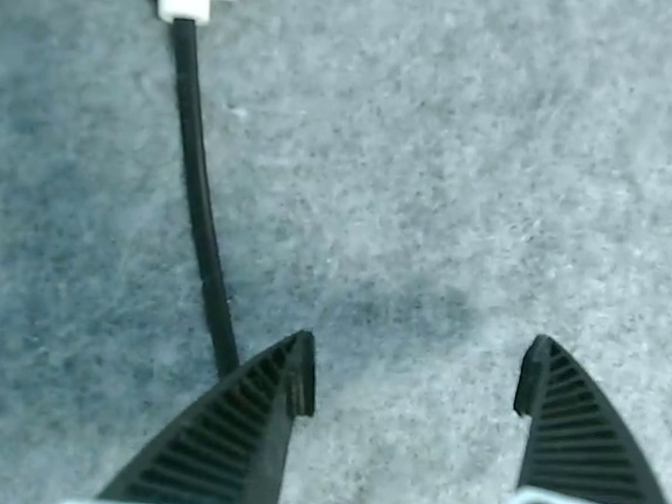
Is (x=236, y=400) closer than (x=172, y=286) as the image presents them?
Yes

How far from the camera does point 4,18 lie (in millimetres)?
137

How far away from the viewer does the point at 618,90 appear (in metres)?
0.14

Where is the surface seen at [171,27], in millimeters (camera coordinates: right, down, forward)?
(-42, -58, 137)

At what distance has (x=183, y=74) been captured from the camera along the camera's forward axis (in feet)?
0.44

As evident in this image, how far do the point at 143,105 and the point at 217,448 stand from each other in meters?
0.09

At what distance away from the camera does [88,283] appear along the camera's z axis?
138 millimetres

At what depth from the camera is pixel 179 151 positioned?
13.7 cm

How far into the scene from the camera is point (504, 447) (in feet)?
0.46

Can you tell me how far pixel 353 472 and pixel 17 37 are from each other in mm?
142

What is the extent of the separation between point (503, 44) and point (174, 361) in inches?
4.74

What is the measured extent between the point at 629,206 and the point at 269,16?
0.11 m

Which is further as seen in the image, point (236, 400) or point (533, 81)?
point (533, 81)

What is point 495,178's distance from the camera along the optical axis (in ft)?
0.46

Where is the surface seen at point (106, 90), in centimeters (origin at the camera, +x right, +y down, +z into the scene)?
(-5.9, -4.1, 13.7)

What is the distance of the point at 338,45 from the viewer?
0.453 feet

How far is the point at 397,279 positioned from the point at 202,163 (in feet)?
0.19

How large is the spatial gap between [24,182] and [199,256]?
47 mm

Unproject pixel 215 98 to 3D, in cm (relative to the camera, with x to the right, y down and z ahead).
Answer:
(-3.1, -4.0, 13.8)

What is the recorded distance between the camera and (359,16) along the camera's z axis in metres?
0.14

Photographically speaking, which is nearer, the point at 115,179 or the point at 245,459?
the point at 245,459
